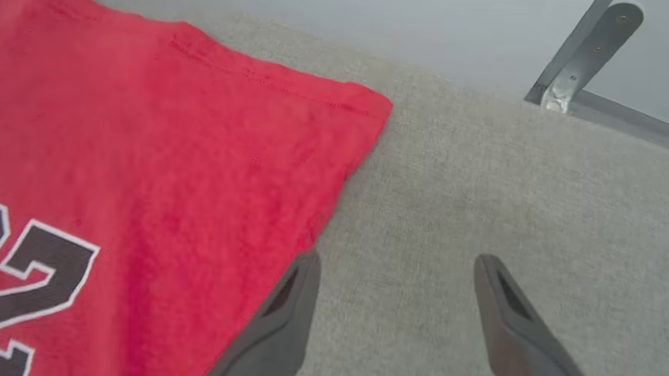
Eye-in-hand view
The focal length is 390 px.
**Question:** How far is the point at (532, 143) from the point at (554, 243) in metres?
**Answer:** Somewhere around 0.068 m.

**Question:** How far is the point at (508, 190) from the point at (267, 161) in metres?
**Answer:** Somewhere around 0.150 m.

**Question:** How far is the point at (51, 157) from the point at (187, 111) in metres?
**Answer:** Somewhere around 0.078 m.

